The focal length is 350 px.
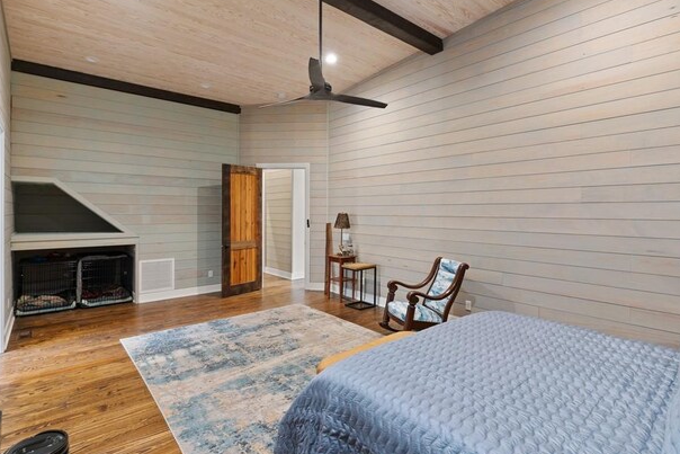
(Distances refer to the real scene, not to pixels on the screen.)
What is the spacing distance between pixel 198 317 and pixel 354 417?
384 centimetres

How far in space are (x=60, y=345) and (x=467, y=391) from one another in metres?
4.13

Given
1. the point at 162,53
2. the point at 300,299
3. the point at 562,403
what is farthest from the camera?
the point at 300,299

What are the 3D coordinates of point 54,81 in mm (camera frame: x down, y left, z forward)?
(-1950, 3828, 4768)

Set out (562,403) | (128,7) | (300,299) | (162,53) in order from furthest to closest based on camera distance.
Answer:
(300,299), (162,53), (128,7), (562,403)

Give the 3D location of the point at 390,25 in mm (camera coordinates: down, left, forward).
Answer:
(-2073, -515, 3604)

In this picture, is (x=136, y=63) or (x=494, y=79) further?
(x=136, y=63)

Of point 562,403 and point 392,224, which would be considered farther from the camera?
point 392,224

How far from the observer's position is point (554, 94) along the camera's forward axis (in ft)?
10.3

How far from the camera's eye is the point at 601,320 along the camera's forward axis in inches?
114

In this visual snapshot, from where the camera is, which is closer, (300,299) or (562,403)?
(562,403)

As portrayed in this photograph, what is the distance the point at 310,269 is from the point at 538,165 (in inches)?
156

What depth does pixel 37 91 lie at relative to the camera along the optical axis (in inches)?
184

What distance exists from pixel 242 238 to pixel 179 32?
3.12 meters

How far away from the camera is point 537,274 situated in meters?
3.29

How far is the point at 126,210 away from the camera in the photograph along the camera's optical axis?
535 centimetres

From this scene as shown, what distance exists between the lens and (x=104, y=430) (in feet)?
7.42

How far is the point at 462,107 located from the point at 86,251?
5.75 m

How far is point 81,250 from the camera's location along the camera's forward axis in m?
5.45

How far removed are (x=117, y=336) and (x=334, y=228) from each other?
3168mm

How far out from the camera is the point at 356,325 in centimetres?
426

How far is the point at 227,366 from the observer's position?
3.13 meters

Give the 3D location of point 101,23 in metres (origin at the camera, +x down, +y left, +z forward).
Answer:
(-2.08, 2.43, 3.62)
